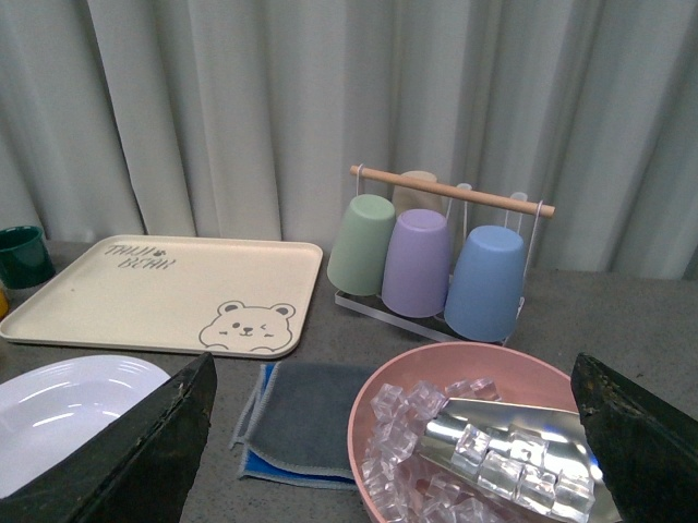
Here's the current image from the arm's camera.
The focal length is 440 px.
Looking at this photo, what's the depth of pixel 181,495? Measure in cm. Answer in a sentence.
The camera is separated from pixel 181,495 by 8.4cm.
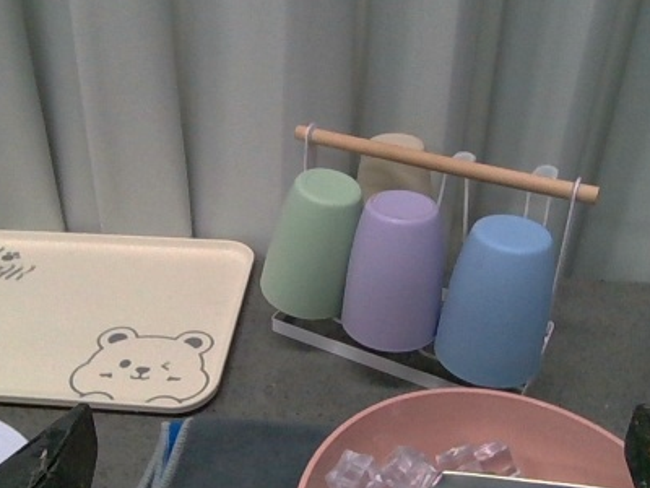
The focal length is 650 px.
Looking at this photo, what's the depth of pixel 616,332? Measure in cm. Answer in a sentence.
The camera is separated from pixel 616,332 by 62.4cm.
